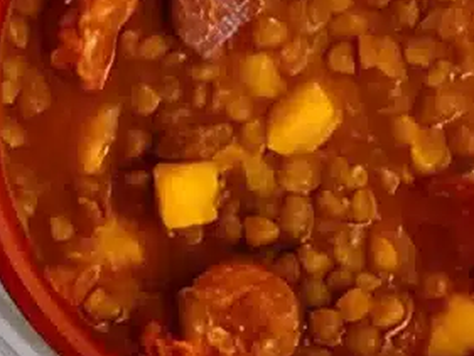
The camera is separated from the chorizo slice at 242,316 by 470 mm.
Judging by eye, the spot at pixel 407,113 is 484 mm from the camera.
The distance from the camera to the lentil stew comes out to 478 mm.
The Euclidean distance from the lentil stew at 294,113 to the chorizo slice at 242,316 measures 50 mm.
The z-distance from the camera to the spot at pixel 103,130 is 478 mm.
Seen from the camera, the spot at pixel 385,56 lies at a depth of 482 mm.
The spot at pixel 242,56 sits 481 mm from the camera.
